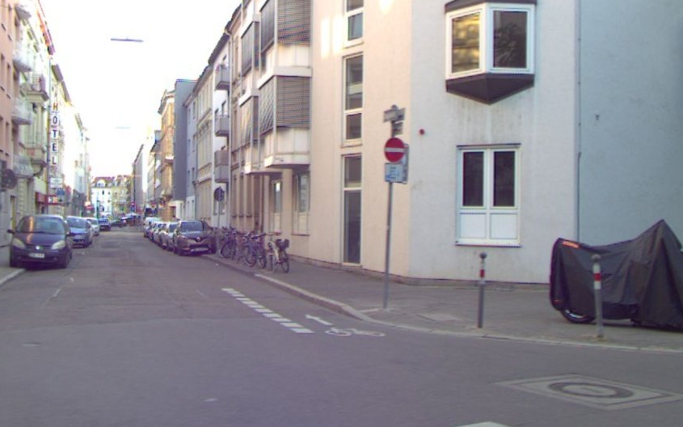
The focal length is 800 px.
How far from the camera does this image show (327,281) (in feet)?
58.7

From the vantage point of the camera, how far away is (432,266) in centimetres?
1844

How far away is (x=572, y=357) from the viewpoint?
29.6 ft

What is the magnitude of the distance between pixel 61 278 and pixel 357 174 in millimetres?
9512

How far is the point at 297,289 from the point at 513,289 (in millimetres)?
4322

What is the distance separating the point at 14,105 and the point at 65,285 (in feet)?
90.6

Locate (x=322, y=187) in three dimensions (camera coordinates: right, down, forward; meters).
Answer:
(-0.69, -0.82, 25.46)

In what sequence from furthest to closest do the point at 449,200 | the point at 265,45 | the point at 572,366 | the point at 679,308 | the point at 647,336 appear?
the point at 265,45
the point at 449,200
the point at 679,308
the point at 647,336
the point at 572,366

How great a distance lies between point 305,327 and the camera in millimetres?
10655

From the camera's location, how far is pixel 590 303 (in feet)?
37.6

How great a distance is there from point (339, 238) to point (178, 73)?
2015 inches

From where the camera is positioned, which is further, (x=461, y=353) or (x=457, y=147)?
(x=457, y=147)

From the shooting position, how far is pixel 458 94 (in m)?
18.3

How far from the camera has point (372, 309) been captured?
13.3m

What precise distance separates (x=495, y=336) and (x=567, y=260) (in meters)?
2.40

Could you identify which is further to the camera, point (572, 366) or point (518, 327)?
point (518, 327)

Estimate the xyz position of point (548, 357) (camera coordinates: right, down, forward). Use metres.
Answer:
(2.17, 1.48, 9.00)

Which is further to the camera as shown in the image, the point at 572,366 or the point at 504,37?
the point at 504,37

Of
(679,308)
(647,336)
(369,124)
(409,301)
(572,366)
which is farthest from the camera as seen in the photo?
(369,124)

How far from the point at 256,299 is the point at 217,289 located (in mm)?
1958

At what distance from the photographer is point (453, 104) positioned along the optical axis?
60.0ft

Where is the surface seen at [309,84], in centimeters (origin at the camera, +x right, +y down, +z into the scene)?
(-112, -420, 2705)

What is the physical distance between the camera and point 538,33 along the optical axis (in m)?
17.8
